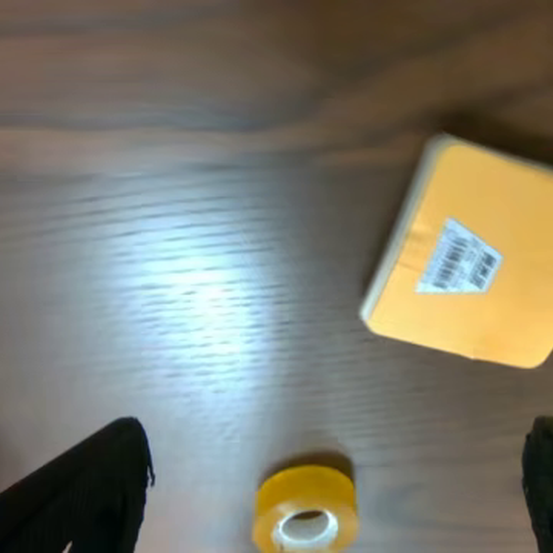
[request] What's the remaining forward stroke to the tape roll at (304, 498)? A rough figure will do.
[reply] 11 centimetres
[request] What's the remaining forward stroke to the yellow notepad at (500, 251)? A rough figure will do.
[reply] 10 centimetres
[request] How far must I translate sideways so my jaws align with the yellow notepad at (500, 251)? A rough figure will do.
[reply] right: 6 centimetres
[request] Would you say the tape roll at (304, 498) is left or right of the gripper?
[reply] left
